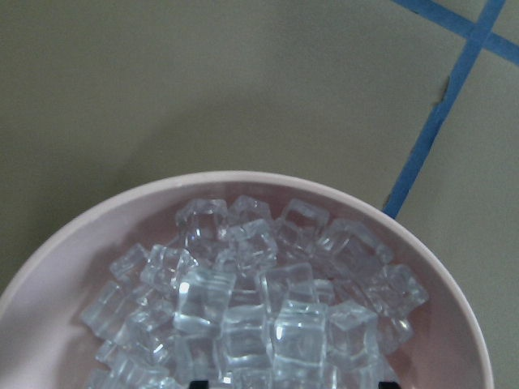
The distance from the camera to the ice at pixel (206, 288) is 17.1cm.
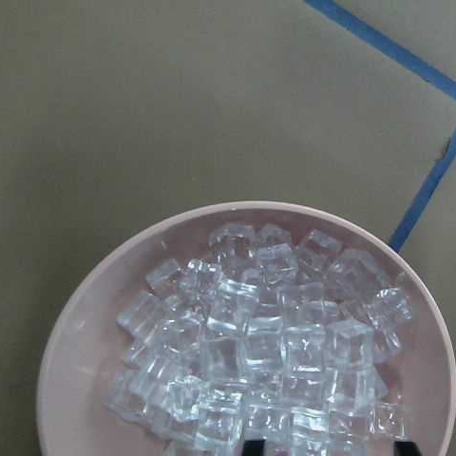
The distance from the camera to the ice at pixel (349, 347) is 24.9cm.
